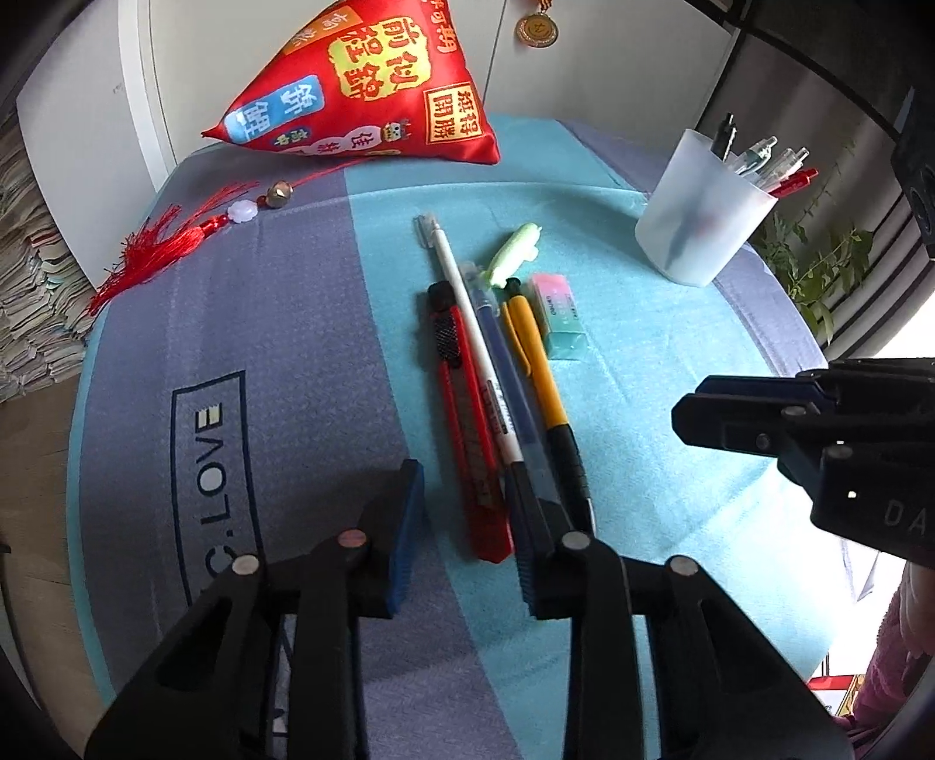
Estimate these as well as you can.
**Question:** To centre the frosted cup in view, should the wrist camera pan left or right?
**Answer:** Right.

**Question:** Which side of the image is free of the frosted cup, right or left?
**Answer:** Left.

